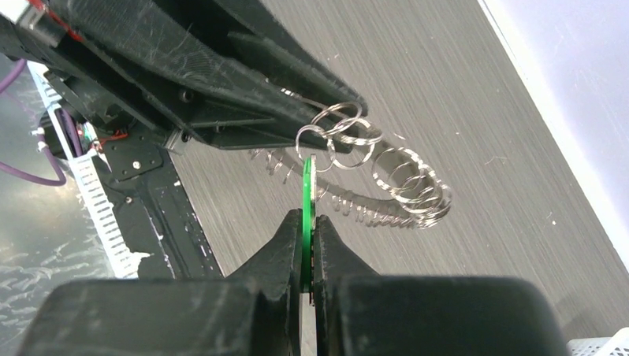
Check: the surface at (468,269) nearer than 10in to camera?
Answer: no
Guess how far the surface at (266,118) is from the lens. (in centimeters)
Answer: Roughly 15.5cm from the viewpoint.
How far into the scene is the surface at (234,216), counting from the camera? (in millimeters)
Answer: Around 526mm.
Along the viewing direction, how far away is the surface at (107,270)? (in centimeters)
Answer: The camera is 46.8cm from the surface at (107,270).
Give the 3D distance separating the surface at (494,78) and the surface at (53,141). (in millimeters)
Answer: About 791mm.
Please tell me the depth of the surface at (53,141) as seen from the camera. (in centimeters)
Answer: The depth is 48.5cm.
